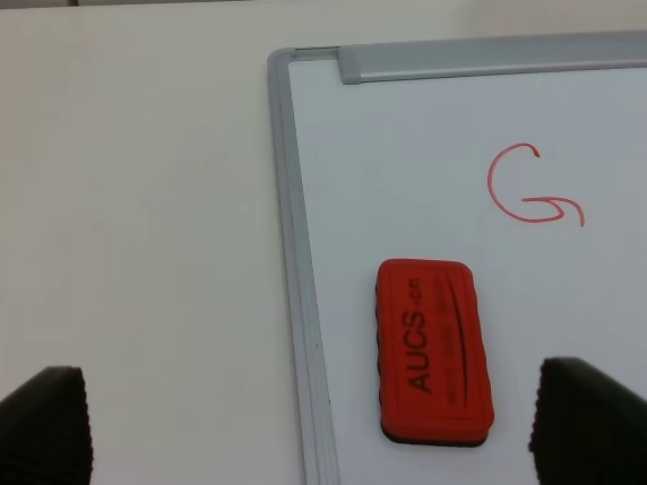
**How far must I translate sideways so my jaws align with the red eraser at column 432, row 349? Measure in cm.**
7.5 cm right.

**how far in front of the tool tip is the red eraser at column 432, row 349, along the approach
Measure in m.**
Close to 0.214 m.

